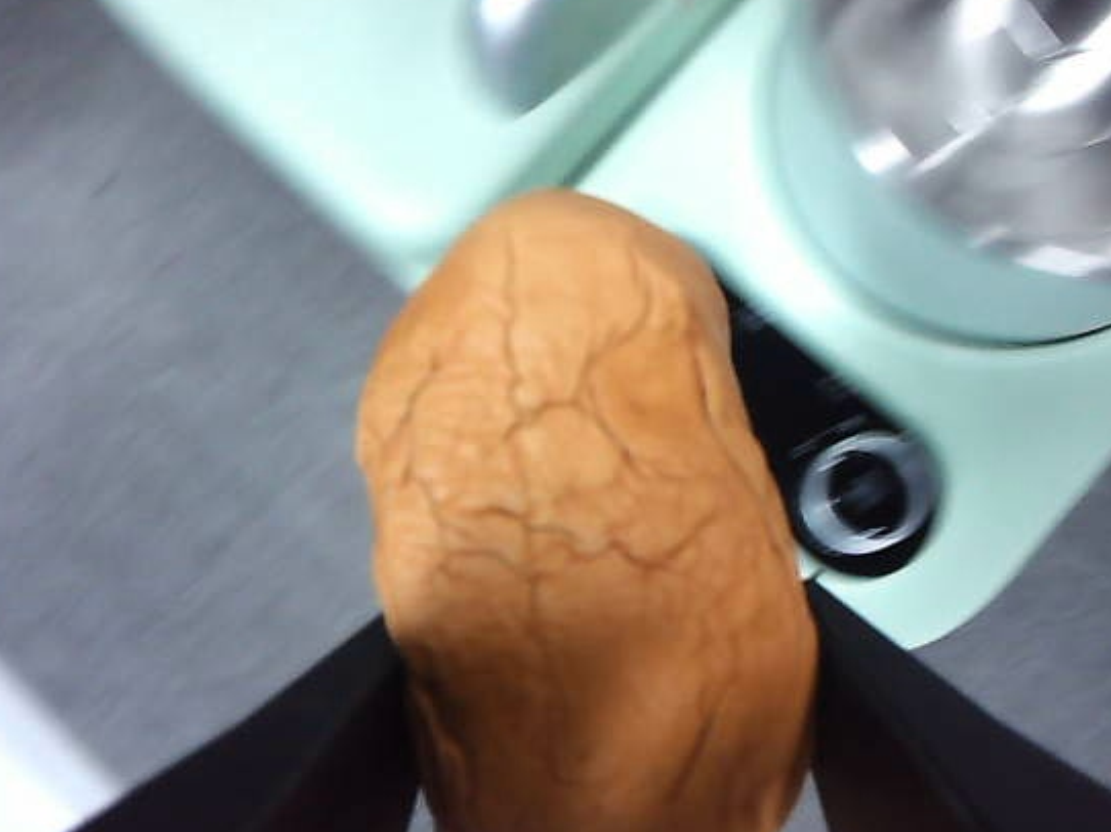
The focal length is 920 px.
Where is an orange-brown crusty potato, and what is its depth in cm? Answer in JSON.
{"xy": [599, 619], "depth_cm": 9.5}
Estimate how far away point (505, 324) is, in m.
0.103
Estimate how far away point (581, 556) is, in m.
0.096
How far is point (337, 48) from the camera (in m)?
0.276
